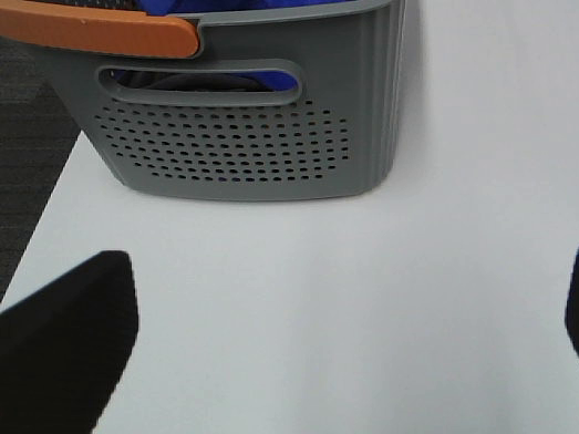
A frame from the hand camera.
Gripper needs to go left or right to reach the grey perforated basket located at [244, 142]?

left

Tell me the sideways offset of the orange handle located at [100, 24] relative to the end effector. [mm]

left 127 mm

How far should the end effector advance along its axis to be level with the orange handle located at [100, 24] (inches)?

7.4 in

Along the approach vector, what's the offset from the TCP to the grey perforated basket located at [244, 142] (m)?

0.245 m

